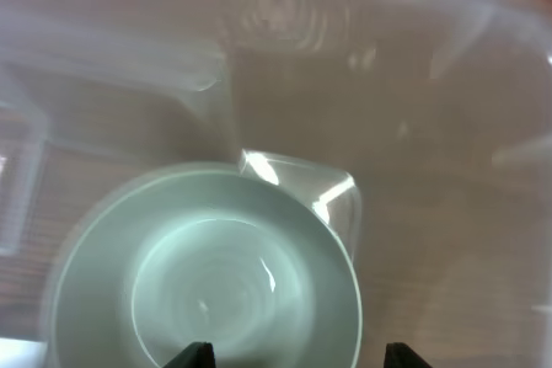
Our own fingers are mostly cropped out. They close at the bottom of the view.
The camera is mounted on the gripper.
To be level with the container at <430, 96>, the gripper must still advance 18.4 centimetres.
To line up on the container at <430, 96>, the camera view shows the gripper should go up.
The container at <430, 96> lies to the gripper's right.
